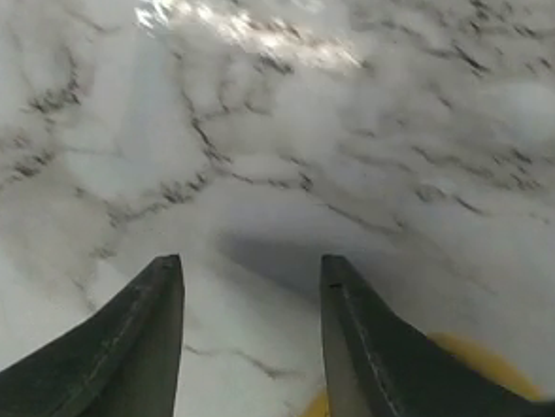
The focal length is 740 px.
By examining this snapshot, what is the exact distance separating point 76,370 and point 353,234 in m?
0.070

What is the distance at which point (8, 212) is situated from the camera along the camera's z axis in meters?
0.184

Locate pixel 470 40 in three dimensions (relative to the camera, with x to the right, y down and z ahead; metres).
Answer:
(0.032, -0.028, 0.122)

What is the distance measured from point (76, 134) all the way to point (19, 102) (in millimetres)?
16

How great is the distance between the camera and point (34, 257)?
187mm

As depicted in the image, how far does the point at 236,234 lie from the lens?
0.518ft

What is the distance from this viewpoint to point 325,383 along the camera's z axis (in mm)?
166

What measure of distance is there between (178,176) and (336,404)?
60 millimetres

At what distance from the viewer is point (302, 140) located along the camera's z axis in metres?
0.142

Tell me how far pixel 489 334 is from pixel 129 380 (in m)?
0.076

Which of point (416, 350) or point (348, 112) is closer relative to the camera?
point (416, 350)

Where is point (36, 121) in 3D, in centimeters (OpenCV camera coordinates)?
(-5.5, -2.0, 16.7)

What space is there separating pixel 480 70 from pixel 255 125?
1.75 inches

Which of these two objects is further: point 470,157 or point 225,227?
point 225,227

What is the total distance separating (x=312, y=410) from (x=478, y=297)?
5.1 cm

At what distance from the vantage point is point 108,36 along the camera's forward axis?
150 millimetres

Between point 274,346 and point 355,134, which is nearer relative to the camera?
point 355,134

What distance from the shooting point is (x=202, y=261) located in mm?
165

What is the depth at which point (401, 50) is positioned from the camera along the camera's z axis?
0.127 m

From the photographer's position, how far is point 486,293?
0.460ft

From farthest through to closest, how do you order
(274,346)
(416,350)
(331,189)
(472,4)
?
1. (274,346)
2. (331,189)
3. (472,4)
4. (416,350)

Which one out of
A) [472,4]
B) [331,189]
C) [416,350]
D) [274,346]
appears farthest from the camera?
[274,346]

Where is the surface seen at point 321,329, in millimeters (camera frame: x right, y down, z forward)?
(9, 26, 159)
